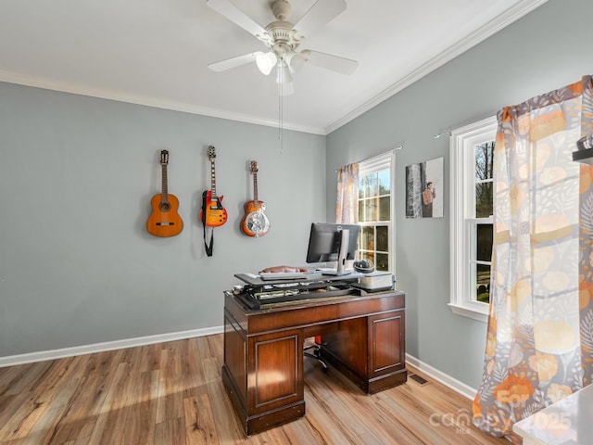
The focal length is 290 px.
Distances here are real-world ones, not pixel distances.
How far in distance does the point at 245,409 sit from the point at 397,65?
3.02 meters

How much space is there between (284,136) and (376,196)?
1.57 metres

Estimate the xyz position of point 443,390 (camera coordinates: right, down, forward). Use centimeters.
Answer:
(116, 133, 227)

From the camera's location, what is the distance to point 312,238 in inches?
88.1

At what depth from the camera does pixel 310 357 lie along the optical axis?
2875mm

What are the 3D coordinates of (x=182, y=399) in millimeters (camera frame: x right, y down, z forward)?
(-874, 1347, 2188)

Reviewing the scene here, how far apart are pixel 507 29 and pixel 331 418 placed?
290cm

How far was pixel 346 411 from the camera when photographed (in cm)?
203

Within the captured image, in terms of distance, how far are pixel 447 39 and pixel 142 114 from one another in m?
3.13

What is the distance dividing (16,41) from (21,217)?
1568 mm

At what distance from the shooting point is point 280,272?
7.80 feet

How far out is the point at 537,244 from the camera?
5.56 feet

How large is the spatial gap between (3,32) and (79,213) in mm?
1591

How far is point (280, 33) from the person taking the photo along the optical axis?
1.86 metres

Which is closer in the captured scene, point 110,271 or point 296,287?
point 296,287

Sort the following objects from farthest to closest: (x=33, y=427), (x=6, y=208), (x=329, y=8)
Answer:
(x=6, y=208), (x=33, y=427), (x=329, y=8)

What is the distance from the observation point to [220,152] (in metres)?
3.65

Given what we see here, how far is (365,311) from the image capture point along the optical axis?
2.23 metres

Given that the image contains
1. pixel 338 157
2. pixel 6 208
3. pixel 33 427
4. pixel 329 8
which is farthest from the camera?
pixel 338 157

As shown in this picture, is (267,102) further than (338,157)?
No

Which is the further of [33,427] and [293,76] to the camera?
[293,76]

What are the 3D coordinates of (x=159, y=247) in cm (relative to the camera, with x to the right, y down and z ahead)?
(-160, 30, 335)

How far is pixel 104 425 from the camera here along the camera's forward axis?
1896mm
